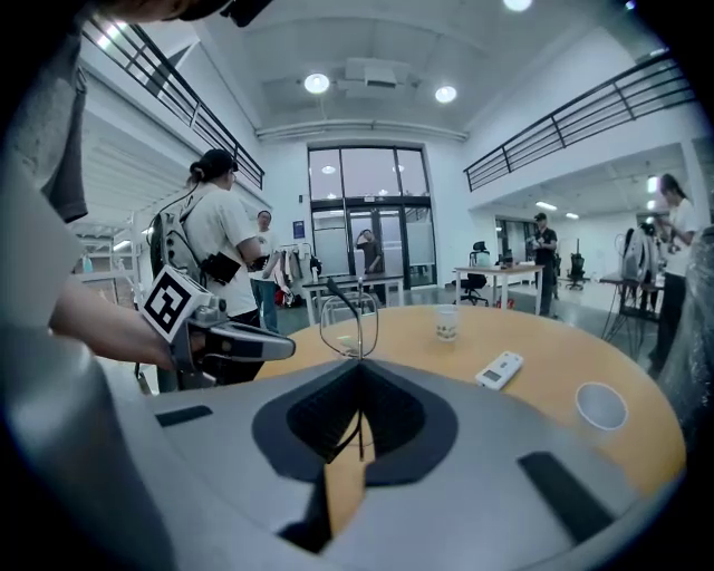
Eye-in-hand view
Operator: Give me the direct distance from the point at (315, 234) to the point at (365, 189).
1. 0.95 m 2. 0.48 m 3. 3.68 m 4. 1.87 m
Robot: 4. 1.87 m
Operator: Range to the point at (315, 234)?
1. 11.52 m 2. 18.71 m 3. 7.10 m 4. 4.37 m
Robot: 4. 4.37 m
Operator: Which object has the greater depth, the point at (461, 319) or the point at (293, 148)?
1. the point at (293, 148) 2. the point at (461, 319)
Robot: 1. the point at (293, 148)
Operator: From where this photo was taken, how far away is the point at (397, 168)?
1. 4.29 m 2. 7.81 m 3. 25.97 m 4. 14.25 m
Robot: 1. 4.29 m
Operator: What's the camera's distance to the point at (365, 189)?
1. 2.47 m 2. 4.31 m
Robot: 2. 4.31 m
